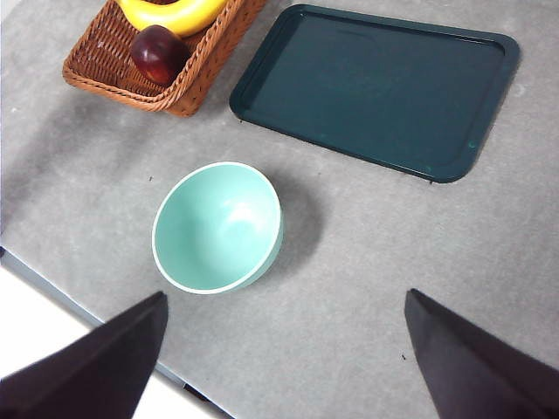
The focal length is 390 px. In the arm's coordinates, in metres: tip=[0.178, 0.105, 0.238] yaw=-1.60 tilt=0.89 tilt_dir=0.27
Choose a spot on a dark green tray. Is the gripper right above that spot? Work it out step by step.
Dark green tray: at (376, 86)
Going straight down, the gripper lands at: (380, 367)
Error right in the picture ≈ 0.024 m
Error up in the picture ≈ 0.264 m
Picture right, in the arm's axes = (cos(yaw), sin(yaw)) = (cos(-1.60), sin(-1.60)) = (-0.029, -1.000)
Picture up, in the arm's axes = (-sin(yaw), cos(yaw)) = (1.000, -0.029)
Move = error right × picture right + error up × picture up = 0.024 × (-0.029, -1.000) + 0.264 × (1.000, -0.029) = (0.263, -0.032) m
Goal = tip + move = (0.178, 0.105) + (0.263, -0.032) = (0.441, 0.073) m
Length of the move = √(0.263² + (-0.032)²) = 0.265 m
Lined up (within 0.02 m)? 0.265 ≥ 0.02, so no
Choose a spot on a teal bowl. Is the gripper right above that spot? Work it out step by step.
Teal bowl: at (218, 230)
Going straight down, the gripper lands at: (380, 367)
Error right in the picture ≈ -0.142 m
Error up in the picture ≈ 0.125 m
Picture right, in the arm's axes = (cos(yaw), sin(yaw)) = (cos(-1.60), sin(-1.60)) = (-0.029, -1.000)
Picture up, in the arm's axes = (-sin(yaw), cos(yaw)) = (1.000, -0.029)
Move = error right × picture right + error up × picture up = -0.142 × (-0.029, -1.000) + 0.125 × (1.000, -0.029) = (0.129, 0.138) m
Goal = tip + move = (0.178, 0.105) + (0.129, 0.138) = (0.307, 0.243) m
Length of the move = √(0.129² + 0.138²) = 0.189 m
Lined up (within 0.02 m)? 0.189 ≥ 0.02, so no
